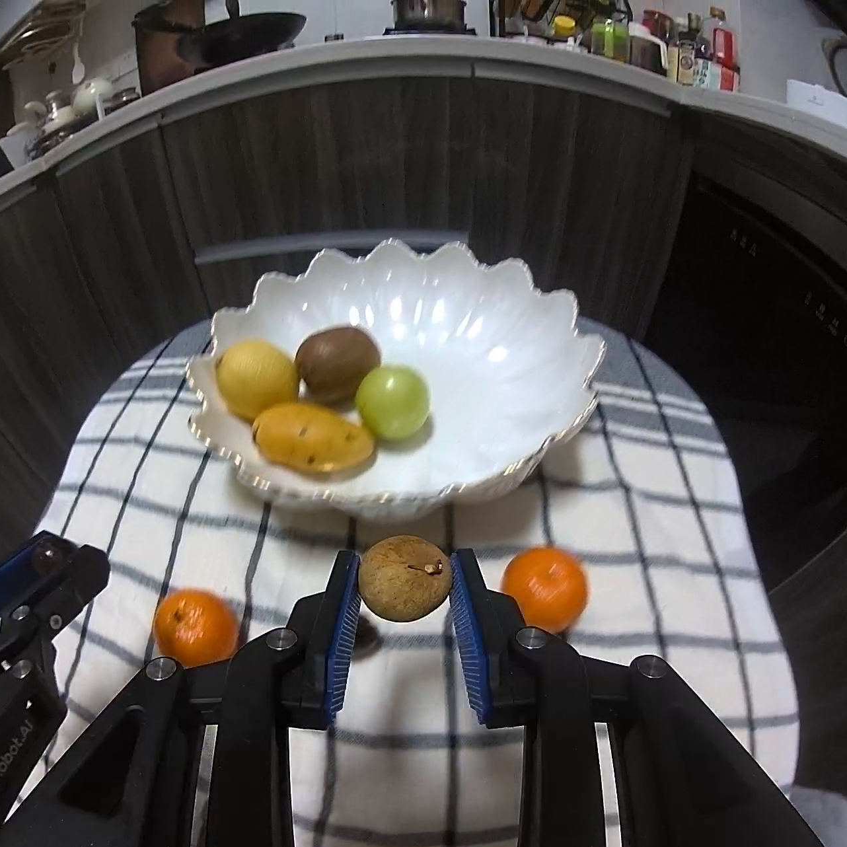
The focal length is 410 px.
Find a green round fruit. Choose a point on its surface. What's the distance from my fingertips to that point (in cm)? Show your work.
Where the fingertips would meet: pixel (407, 566), depth ≈ 12.9 cm
Green round fruit: pixel (392, 398), depth ≈ 25.0 cm
Forward = object depth - fingertip depth = 25.0 - 12.9 = 12.1 cm
Right of the fingertips ≈ -0.8 cm
Down from the fingertips ≈ -7.1 cm
Distance = √(forward² + right² + down²) = √(12.1² + (-0.8)² + (-7.1)²) = 14.1 cm
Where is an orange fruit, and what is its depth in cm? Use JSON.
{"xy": [546, 579], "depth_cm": 18.2}
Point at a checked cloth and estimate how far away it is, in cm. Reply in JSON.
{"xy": [641, 496], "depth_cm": 24.8}
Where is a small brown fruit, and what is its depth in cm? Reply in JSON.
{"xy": [403, 577], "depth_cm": 10.5}
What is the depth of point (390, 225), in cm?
68.8
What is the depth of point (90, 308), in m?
0.812
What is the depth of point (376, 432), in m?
0.260
